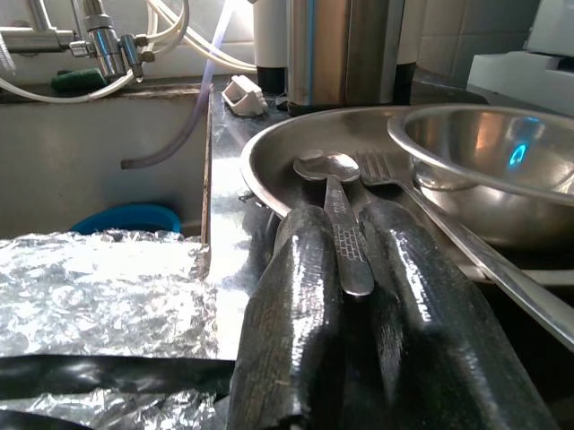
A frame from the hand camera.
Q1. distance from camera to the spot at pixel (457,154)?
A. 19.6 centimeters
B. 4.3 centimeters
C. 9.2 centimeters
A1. A.

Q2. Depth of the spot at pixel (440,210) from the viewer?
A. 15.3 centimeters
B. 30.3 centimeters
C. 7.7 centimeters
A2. A.

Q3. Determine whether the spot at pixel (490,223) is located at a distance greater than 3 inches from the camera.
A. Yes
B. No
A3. A.

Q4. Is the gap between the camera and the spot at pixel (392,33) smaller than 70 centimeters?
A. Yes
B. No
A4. A.

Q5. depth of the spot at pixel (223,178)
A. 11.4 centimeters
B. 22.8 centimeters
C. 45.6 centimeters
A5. B.

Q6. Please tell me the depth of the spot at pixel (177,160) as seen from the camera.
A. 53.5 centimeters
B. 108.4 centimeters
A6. A.

